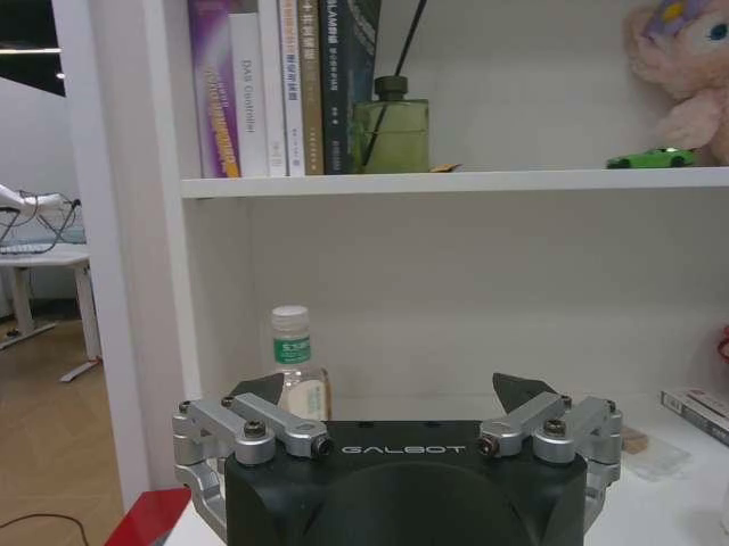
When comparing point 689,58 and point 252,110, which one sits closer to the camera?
point 252,110

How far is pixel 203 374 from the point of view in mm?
487

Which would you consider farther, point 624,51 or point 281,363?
point 624,51

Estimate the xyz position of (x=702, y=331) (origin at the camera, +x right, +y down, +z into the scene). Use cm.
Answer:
(53.0, 8.2, 70.0)

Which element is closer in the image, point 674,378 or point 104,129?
point 104,129

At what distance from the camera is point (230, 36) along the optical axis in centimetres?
46.4

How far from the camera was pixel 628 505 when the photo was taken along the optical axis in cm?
46.7

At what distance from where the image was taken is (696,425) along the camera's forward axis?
0.611m

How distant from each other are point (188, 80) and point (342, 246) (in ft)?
1.020

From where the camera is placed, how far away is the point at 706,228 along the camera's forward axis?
670 millimetres

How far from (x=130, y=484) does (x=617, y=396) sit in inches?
32.67

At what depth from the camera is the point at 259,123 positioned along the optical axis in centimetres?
47.9

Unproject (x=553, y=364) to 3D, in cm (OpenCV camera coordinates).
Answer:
(29.9, 13.7, 71.5)

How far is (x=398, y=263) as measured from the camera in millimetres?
689

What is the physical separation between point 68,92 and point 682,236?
936 mm

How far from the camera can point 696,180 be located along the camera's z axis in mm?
425

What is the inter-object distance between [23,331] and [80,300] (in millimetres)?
1093

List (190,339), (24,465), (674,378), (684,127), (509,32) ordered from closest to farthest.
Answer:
1. (190,339)
2. (684,127)
3. (509,32)
4. (674,378)
5. (24,465)

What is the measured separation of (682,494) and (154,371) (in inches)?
29.47

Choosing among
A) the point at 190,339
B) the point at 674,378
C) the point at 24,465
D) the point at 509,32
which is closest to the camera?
the point at 190,339

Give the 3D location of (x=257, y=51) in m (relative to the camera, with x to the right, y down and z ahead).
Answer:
(-0.113, -0.238, 0.465)

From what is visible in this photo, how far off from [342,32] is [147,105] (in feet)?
1.184

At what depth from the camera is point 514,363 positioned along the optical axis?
2.350ft
